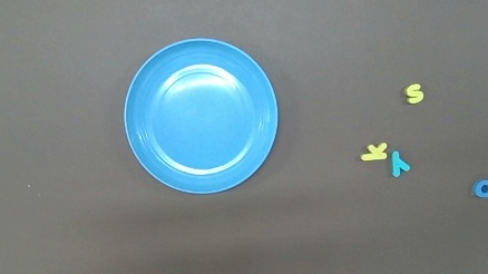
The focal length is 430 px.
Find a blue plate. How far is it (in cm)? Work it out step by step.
Position in the image: (199, 104)
Edge pixels: (201, 38), (201, 193)
Apparent size = 193 - 38 = 155 px
Actual size ~ 19.8 cm
Distance from the camera = focal length * actual size / apparent size = 430 * 19.8 / 155 = 54.9 cm
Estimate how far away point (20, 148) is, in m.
0.596
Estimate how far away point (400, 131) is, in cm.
57.5
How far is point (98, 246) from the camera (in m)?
0.618
